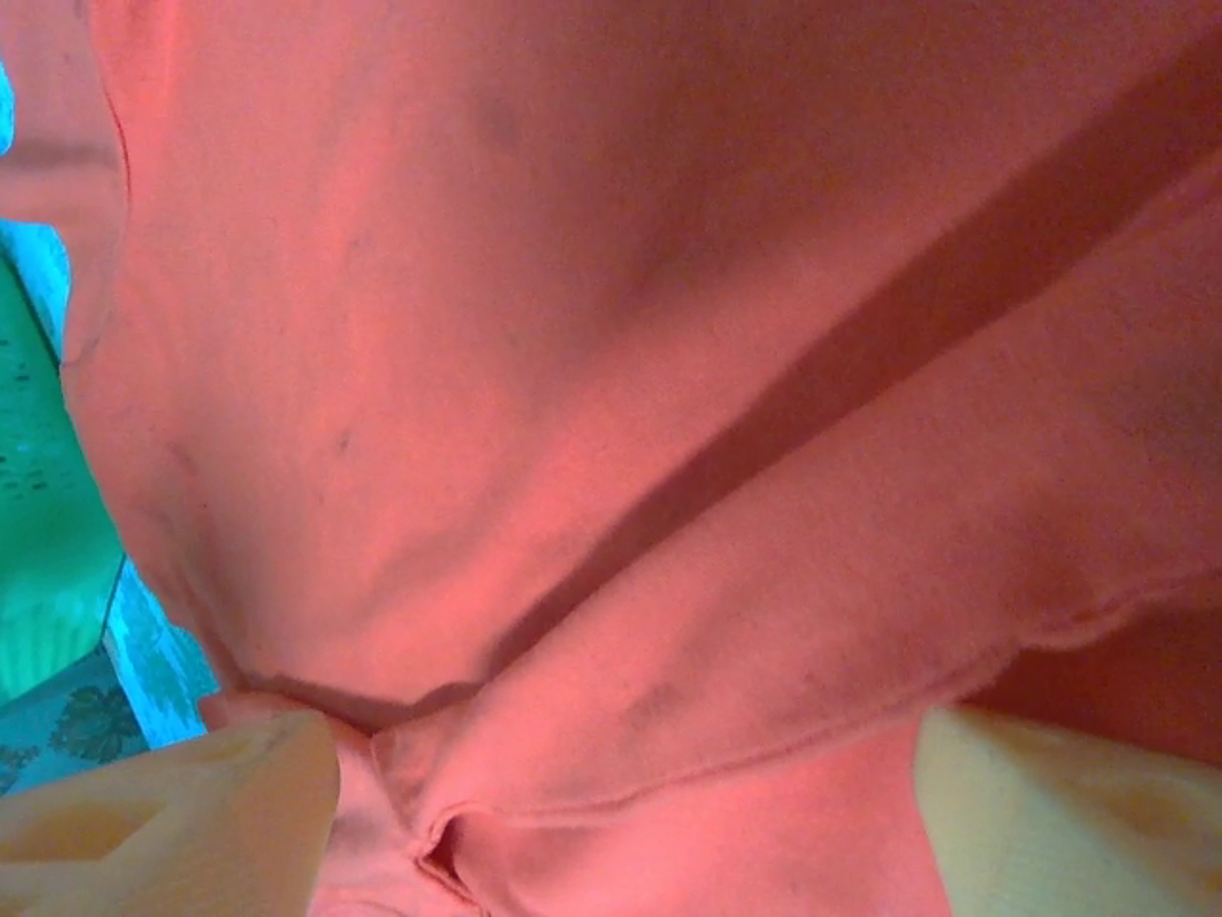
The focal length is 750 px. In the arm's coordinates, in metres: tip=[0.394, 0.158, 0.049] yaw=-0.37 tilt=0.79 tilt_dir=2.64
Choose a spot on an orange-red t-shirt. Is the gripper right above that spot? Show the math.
Orange-red t-shirt: at (573, 287)
Going straight down, the gripper lands at: (741, 658)
Offset right in the picture ≈ -0.041 m
Offset up in the picture ≈ 0.051 m
Picture right, in the arm's axes = (cos(yaw), sin(yaw)) = (cos(-0.37), sin(-0.37)) = (0.932, -0.362)
Picture up, in the arm's axes = (-sin(yaw), cos(yaw)) = (0.362, 0.932)
Move = offset right × picture right + offset up × picture up = -0.041 × (0.932, -0.362) + 0.051 × (0.362, 0.932) = (-0.020, 0.062) m
Goal = tip + move = (0.394, 0.158) + (-0.020, 0.062) = (0.374, 0.220) m
Distance to move = √((-0.020)² + 0.062²) = 0.065 m
Lined up (within 0.02 m)? 0.065 ≥ 0.02, so no
